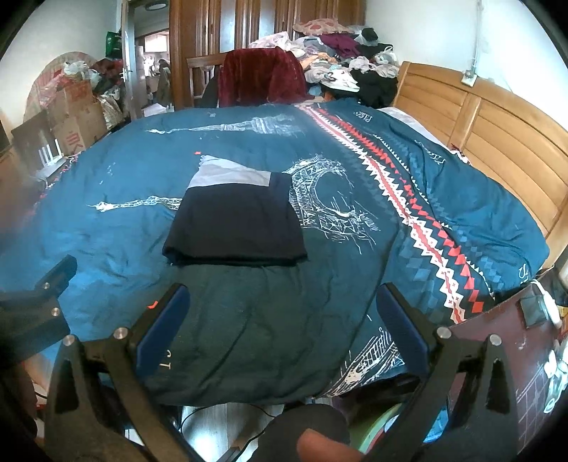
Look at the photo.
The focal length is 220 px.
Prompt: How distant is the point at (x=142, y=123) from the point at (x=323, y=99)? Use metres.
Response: 1.300m

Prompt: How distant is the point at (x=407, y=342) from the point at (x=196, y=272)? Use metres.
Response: 0.357m

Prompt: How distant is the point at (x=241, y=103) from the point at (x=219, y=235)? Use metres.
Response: 1.437m

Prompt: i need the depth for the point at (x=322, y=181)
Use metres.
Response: 0.577m

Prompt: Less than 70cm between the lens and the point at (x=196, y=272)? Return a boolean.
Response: true

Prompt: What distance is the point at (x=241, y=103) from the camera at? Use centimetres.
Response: 146.6cm

